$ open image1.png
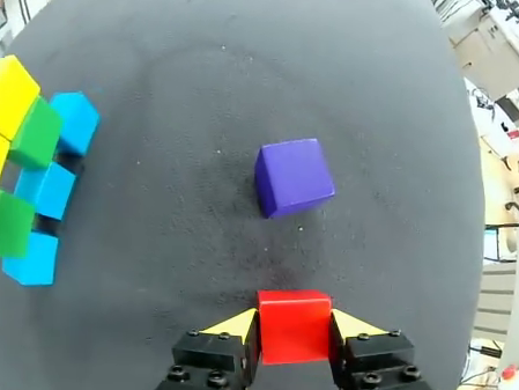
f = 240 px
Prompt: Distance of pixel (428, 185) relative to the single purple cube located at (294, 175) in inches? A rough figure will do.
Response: 5

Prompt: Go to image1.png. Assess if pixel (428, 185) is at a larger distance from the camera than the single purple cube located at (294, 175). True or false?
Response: True.

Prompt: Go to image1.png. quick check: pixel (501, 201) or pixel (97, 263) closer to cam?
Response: pixel (97, 263)

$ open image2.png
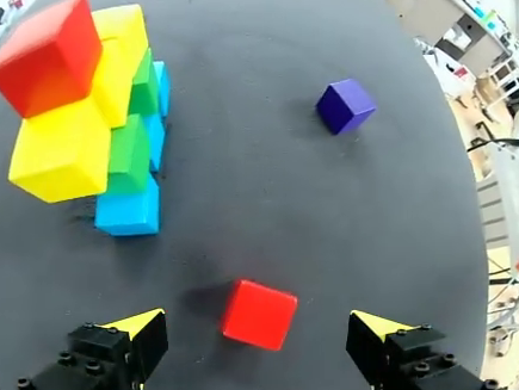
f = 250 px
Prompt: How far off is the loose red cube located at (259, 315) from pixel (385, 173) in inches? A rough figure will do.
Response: 6

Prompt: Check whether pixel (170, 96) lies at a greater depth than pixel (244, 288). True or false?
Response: True.

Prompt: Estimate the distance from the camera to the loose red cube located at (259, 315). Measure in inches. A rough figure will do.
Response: 4

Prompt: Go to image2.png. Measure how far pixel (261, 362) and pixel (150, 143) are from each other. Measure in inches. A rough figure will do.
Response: 6

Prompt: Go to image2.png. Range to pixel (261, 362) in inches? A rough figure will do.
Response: 5

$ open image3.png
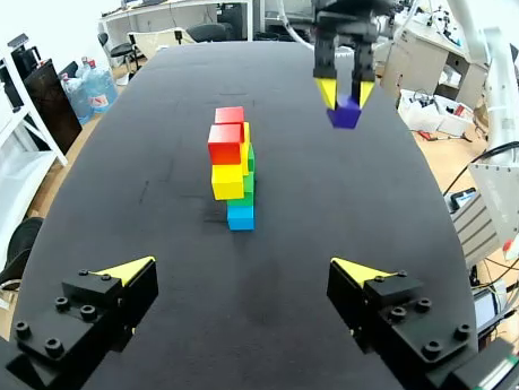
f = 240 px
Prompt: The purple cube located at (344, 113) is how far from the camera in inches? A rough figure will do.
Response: 10

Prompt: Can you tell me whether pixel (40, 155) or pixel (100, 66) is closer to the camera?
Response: pixel (40, 155)

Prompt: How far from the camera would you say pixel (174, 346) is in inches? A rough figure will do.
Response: 8

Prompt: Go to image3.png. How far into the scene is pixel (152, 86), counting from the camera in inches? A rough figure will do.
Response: 20

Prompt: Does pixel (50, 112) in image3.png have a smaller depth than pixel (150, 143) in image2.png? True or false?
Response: False.

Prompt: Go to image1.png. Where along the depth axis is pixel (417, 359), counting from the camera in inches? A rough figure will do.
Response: 5

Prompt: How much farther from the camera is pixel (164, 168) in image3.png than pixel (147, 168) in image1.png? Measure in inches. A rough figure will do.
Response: 8

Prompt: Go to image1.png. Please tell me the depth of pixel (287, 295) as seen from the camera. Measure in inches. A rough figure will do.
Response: 4

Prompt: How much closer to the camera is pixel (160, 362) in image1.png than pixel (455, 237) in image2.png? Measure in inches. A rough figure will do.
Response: 3

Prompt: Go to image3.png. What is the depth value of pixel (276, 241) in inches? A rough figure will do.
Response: 11

